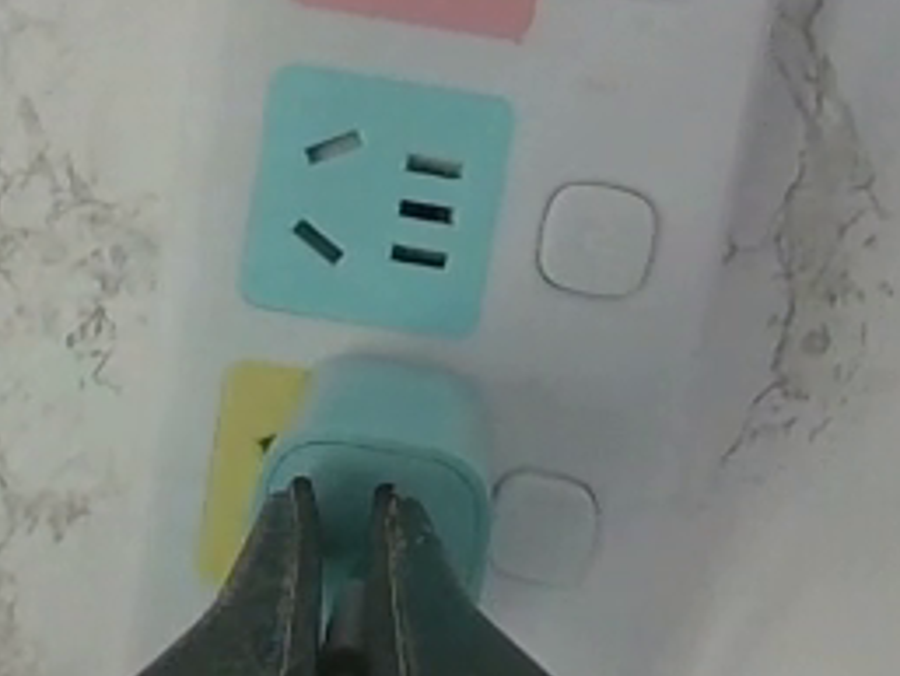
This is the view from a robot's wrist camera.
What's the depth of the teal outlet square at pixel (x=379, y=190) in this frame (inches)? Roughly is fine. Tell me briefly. Around 9 inches.
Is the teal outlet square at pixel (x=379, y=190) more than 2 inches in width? no
